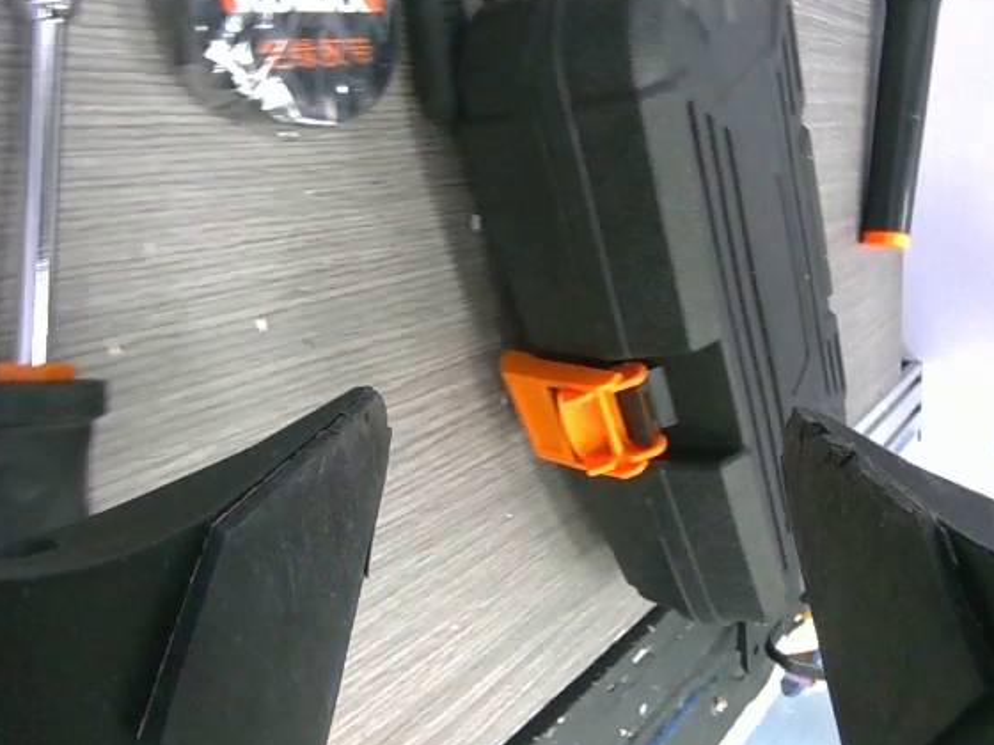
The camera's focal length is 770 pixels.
### Which direction in the image, down or up, should the orange latch be moved toward the tool kit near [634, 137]?
a. down
b. up
b.

### gripper needs to avoid the tool kit — move left or right?
a. left
b. right
a.

### Would going 0.02 meters forward leave the gripper's fingertips short of the orange latch?
a. No
b. Yes
b.

